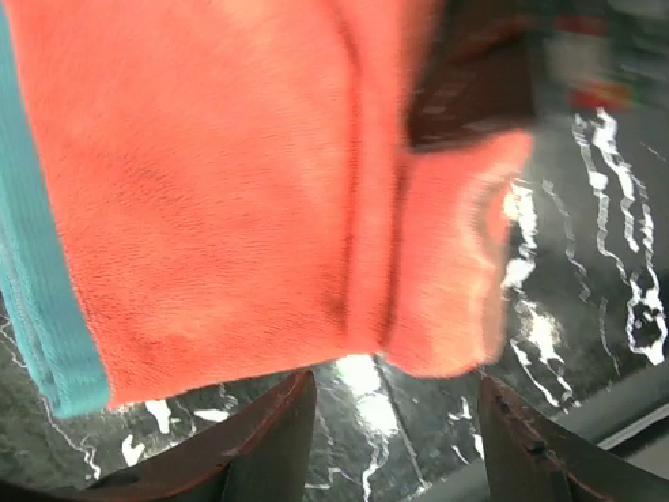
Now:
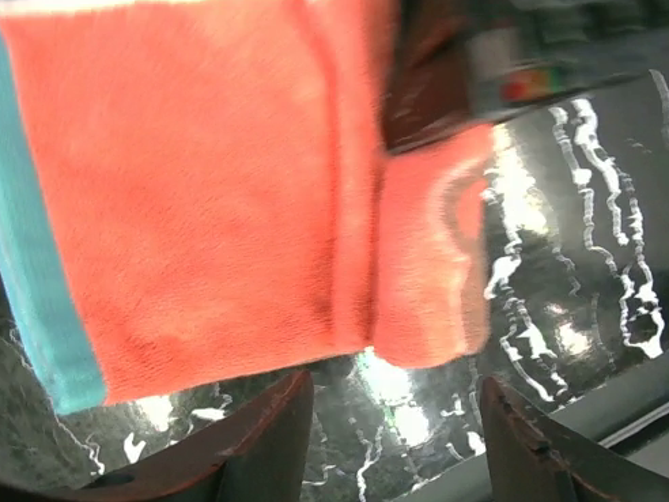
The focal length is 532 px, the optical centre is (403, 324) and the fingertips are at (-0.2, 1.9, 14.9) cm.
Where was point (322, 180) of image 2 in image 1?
[343, 175]
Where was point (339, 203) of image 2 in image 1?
[358, 201]
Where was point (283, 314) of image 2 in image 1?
[295, 315]
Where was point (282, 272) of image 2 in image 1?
[295, 271]
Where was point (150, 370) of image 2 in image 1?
[156, 372]
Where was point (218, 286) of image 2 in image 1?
[228, 284]
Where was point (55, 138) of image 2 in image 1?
[57, 116]
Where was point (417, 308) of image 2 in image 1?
[436, 314]
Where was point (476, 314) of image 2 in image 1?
[494, 321]
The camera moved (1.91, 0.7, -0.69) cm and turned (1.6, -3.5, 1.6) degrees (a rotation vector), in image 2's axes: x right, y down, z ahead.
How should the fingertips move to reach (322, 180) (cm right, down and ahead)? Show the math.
Match in image 1: (343, 175)
Lens distortion: small
Corrected for the turn = (343, 175) rotated by (-1.6, 3.5, -1.6) degrees = (372, 193)
Shift in x = 372 - 322 = 50 px
Pixels from centre = 372 - 403 = -31 px
Depth = (focal length * move right - pixels from centre * move ahead) / shift = (532 * 1.91 - (-31) * (-0.69)) / 50 = (1016.12 - 21.39) / 50 = 994.73 / 50 = 19.9 cm
Right of the camera = (x - centre x) * depth / focal length = (322 - 403) * 19.9 / 532 = -3.0 cm
Down from the camera = (y - centre y) * depth / focal length = (180 - 324) * 19.9 / 532 = -5.4 cm
Offset = (right, down, depth) - fingertips = (-3.0, -5.4, 19.9) - (-0.2, 1.9, 14.9) = (-2.8, -7.3, 5.0) cm
Between the fingers? no
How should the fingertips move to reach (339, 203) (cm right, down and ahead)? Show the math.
Match in image 1: (358, 201)
Lens distortion: small
Corrected for the turn = (358, 201) rotated by (-1.6, 3.5, -1.6) degrees = (388, 218)
Shift in x = 388 - 339 = 49 px
Pixels from centre = 388 - 403 = -15 px
Depth = (focal length * move right - pixels from centre * move ahead) / shift = (532 * 1.91 - (-15) * (-0.69)) / 49 = (1016.12 - 10.35) / 49 = 1005.77 / 49 = 20.5 cm
Right of the camera = (x - centre x) * depth / focal length = (339 - 403) * 20.5 / 532 = -2.5 cm
Down from the camera = (y - centre y) * depth / focal length = (203 - 324) * 20.5 / 532 = -4.7 cm
Offset = (right, down, depth) - fingertips = (-2.5, -4.7, 20.5) - (-0.2, 1.9, 14.9) = (-2.3, -6.6, 5.6) cm
Between the fingers? no
